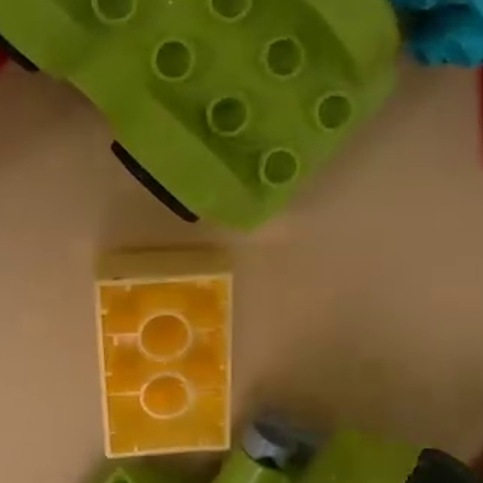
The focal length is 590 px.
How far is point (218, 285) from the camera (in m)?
0.140
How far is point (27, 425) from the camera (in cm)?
17.4
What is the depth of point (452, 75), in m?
0.148
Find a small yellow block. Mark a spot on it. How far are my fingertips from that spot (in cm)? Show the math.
Where the fingertips would meet: at (158, 482), depth ≈ 9.5 cm
Small yellow block: at (167, 369), depth ≈ 14.7 cm
Ahead = object depth - fingertip depth = 14.7 - 9.5 = 5.2 cm
Right of the fingertips ≈ 0.2 cm
Down from the fingertips ≈ -0.9 cm
Total distance = √(ahead² + right² + down²) = √(5.2² + 0.2² + (-0.9)²) = 5.3 cm
